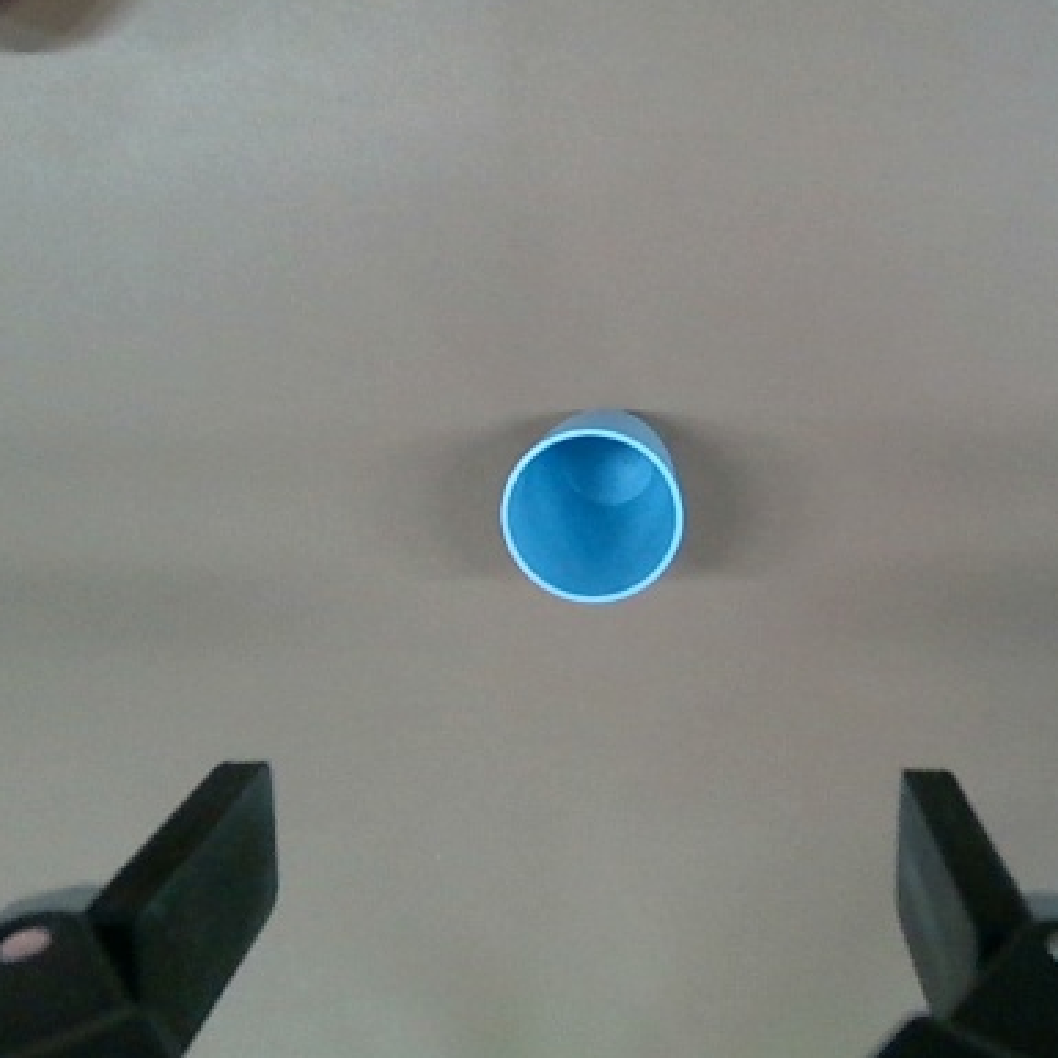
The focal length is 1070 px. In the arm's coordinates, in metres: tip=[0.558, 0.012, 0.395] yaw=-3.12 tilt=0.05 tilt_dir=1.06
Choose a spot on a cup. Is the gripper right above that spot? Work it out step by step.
Cup: pixel (589, 501)
Spot straight below the gripper: (659, 399)
Offset right in the image ≈ -0.037 m
Offset up in the image ≈ -0.051 m
Image right, in the arm's axes = (cos(yaw), sin(yaw)) = (cos(-3.12), sin(-3.12)) = (-1.000, -0.022)
Image up, in the arm's axes = (-sin(yaw), cos(yaw)) = (0.022, -1.000)
Move = offset right × image right + offset up × image up = -0.037 × (-1.000, -0.022) + (-0.051) × (0.022, -1.000) = (0.036, 0.052) m
Goal = tip + move = (0.558, 0.012) + (0.036, 0.052) = (0.594, 0.064) m
Distance to move = √(0.036² + 0.052²) = 0.063 m
Lined up (within 0.02 m)? 0.063 ≥ 0.02, so no
